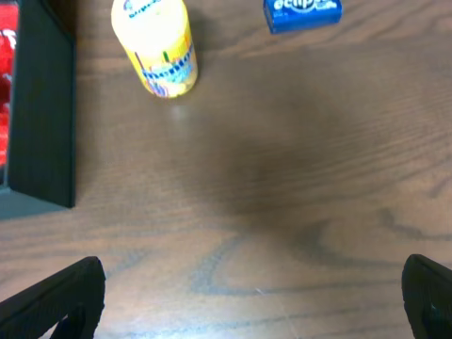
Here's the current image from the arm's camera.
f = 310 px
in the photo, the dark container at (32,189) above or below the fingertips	Above
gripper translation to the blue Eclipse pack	Right: 2.1 in / up: 3.1 in / forward: 11.0 in
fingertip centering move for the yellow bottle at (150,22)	Left: 2.8 in / up: 3.0 in
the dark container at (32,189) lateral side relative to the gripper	Left
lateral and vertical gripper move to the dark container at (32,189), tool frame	Left: 6.0 in / down: 1.2 in
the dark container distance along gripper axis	4.5 in
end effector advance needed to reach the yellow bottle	6.6 in
